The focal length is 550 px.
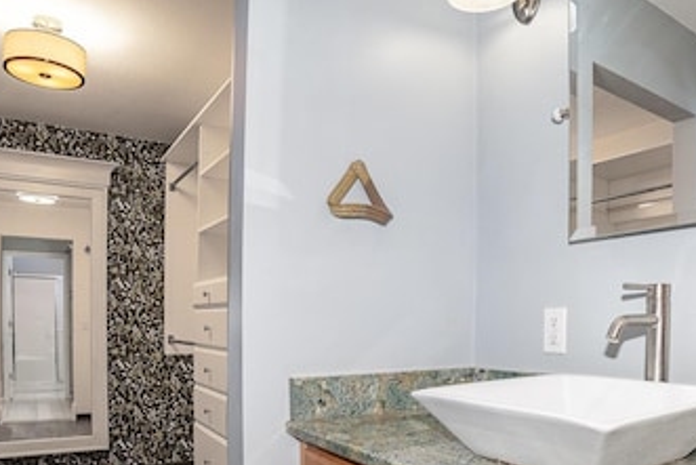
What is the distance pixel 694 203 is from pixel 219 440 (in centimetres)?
272

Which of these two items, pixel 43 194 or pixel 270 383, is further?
pixel 43 194

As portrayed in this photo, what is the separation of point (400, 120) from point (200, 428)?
8.66 ft

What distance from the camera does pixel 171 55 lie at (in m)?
3.21

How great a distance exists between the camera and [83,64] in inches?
117

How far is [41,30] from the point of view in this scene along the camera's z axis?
2904 millimetres

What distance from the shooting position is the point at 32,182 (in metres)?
4.30

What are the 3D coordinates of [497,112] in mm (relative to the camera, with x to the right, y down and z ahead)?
(468, -363, 1690)

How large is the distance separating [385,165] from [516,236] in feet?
1.42

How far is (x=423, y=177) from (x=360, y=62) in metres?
0.37

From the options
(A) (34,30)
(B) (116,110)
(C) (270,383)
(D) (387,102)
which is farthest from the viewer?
(B) (116,110)

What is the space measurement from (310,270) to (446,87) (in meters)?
0.73

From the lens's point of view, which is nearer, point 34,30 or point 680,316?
point 680,316

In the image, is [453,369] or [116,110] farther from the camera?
[116,110]

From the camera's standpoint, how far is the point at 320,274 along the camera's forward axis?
1.47 meters

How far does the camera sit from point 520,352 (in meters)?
1.52

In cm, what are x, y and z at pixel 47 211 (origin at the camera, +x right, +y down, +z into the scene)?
(-226, -14, 453)

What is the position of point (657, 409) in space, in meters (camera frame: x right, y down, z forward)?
(0.58, 0.33, 0.96)

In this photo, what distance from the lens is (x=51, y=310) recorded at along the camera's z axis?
453 cm

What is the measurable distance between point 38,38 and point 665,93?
2.68 m

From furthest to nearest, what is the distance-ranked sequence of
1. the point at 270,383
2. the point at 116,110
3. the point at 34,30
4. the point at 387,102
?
the point at 116,110 → the point at 34,30 → the point at 387,102 → the point at 270,383

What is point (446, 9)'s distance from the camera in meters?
1.75

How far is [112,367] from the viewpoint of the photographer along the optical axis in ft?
14.2
